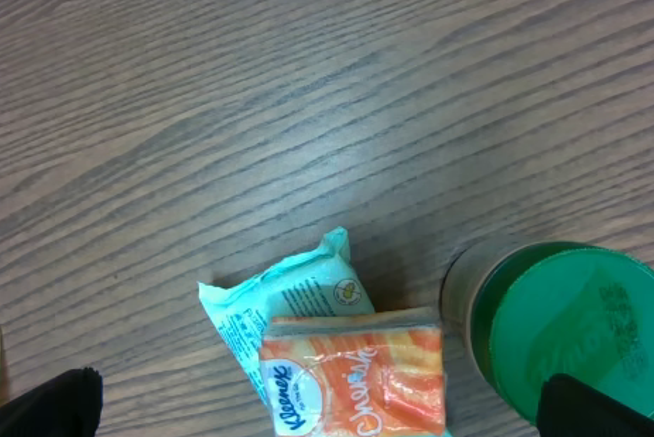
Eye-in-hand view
To reach the orange packet at pixel (349, 365), which vertical direction in the picture must the pale teal packet at pixel (308, 286) travel? -> down
If the robot picked up the orange packet at pixel (349, 365), which horizontal direction would it need to carry it to reach the green cap at pixel (588, 320)? -> right
The green cap at pixel (588, 320) is fixed in place; which horizontal direction should the pale teal packet at pixel (308, 286) be shifted to reach it? -> right
